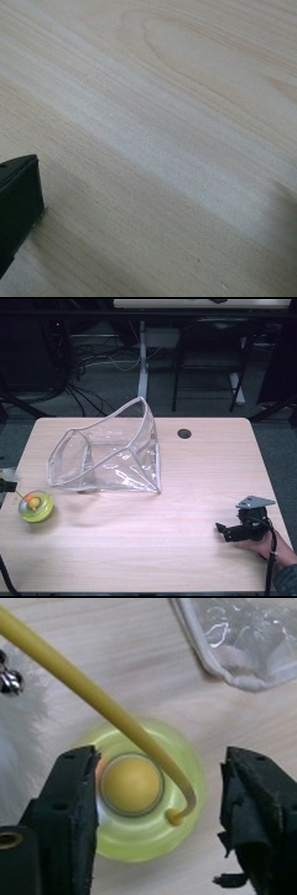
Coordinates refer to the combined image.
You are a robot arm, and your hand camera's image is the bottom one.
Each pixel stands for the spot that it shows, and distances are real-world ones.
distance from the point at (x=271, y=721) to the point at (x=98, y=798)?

Around 6.5in.

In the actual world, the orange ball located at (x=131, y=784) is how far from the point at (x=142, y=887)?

Around 3.5in.

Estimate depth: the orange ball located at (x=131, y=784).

Around 8.4in.

